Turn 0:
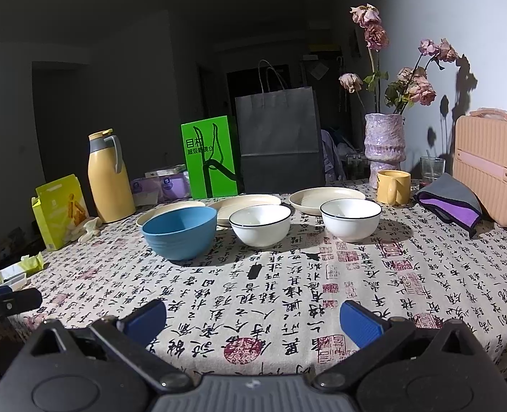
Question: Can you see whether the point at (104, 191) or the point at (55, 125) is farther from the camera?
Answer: point at (55, 125)

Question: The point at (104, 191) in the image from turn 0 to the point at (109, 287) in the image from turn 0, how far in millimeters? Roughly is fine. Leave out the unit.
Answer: 499

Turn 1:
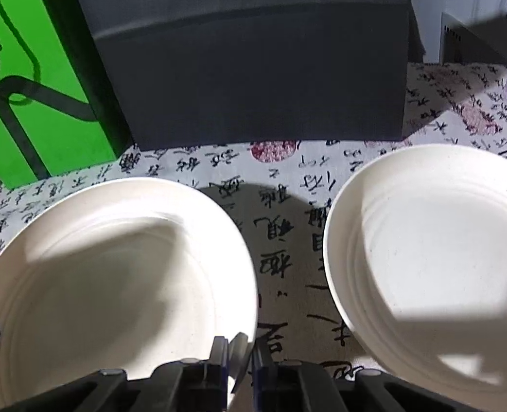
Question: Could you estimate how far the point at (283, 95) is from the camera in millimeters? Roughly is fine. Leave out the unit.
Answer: 300

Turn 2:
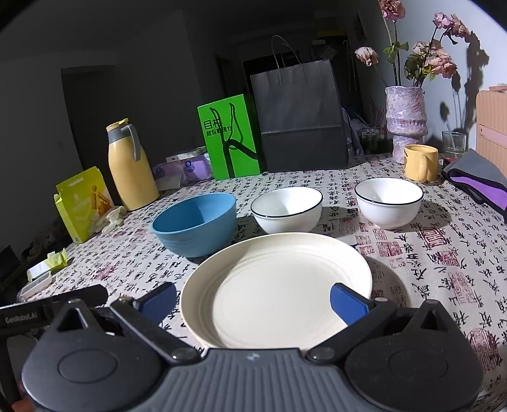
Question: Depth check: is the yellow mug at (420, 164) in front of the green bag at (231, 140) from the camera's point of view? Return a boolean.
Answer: true

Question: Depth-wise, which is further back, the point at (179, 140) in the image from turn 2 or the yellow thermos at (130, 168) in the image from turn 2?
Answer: point at (179, 140) in the image from turn 2

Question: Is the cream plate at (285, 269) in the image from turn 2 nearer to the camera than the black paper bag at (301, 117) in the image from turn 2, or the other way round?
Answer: cream plate

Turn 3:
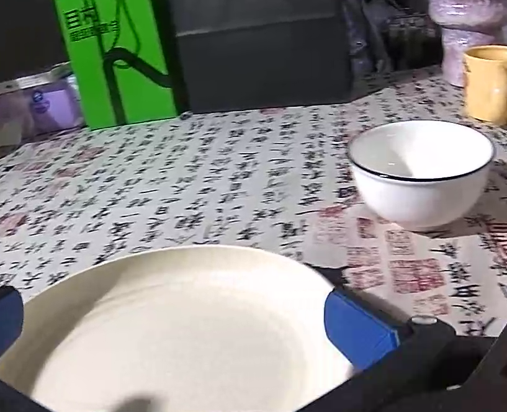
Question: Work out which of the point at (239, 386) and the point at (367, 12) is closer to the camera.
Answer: point at (239, 386)

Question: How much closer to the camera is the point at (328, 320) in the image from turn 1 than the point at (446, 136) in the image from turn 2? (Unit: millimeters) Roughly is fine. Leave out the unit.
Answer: 316

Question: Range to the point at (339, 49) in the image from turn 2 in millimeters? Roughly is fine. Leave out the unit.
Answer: 2359

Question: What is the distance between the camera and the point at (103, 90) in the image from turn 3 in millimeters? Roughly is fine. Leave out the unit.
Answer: 761

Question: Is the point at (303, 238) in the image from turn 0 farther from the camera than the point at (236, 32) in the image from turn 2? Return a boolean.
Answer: false

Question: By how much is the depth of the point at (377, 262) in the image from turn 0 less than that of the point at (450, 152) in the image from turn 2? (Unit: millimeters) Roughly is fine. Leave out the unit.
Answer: 127

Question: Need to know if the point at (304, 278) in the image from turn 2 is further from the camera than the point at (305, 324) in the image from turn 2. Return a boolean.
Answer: true

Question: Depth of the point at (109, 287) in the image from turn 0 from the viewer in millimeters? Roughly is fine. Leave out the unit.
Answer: 424

